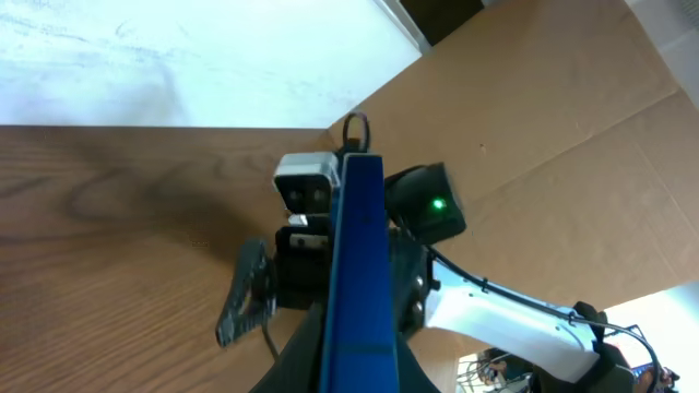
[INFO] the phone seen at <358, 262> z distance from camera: 0.076 metres
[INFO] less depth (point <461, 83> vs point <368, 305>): Point <368, 305>
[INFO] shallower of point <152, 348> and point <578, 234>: Point <152, 348>
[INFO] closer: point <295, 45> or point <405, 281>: Point <405, 281>
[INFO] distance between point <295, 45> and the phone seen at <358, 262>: 0.548 metres
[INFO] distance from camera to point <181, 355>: 0.401 metres
